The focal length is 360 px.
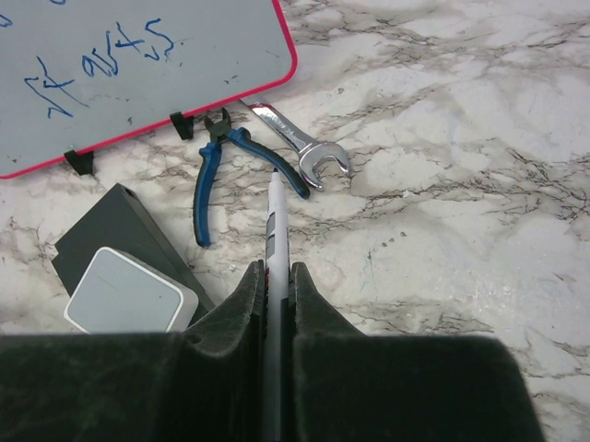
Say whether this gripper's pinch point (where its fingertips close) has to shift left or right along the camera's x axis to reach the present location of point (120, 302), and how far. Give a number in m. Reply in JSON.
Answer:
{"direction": "left", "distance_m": 0.139}

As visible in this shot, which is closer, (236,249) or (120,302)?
(120,302)

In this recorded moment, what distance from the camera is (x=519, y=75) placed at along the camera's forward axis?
0.327 meters

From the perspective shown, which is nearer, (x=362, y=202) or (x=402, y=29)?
(x=362, y=202)

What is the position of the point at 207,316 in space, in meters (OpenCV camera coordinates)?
(-0.023, 0.024, 0.092)

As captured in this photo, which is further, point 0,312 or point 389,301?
point 0,312

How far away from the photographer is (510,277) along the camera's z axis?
283 millimetres

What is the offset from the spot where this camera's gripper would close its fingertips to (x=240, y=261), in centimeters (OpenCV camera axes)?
(-5.0, 1.7, 20.4)

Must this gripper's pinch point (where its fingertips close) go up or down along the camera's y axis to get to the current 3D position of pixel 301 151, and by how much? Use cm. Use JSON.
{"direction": "up", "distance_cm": 9.1}

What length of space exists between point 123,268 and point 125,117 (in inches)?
7.38

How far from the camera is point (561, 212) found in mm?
285

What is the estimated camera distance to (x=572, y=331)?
261 mm

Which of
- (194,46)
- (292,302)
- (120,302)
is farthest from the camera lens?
(194,46)

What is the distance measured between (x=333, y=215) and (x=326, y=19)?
0.234 metres

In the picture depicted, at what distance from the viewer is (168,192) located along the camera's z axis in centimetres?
40.1

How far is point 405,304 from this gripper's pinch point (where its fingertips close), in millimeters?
184

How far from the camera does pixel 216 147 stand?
1.248 feet

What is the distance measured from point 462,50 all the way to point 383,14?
9.7 cm

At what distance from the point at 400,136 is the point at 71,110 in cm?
34.9

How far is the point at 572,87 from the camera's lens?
1.019 feet

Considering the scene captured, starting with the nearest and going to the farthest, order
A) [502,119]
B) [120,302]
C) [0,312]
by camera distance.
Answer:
[120,302] < [502,119] < [0,312]

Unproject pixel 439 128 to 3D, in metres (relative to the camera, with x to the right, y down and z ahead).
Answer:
(0.131, -0.089, 0.334)

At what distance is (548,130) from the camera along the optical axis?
0.306 meters

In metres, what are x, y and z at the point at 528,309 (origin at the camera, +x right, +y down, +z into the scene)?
(0.176, 0.066, 0.273)

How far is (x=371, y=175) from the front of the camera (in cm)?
33.9

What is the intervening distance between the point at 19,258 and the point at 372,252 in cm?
42.4

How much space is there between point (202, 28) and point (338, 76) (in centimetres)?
14.3
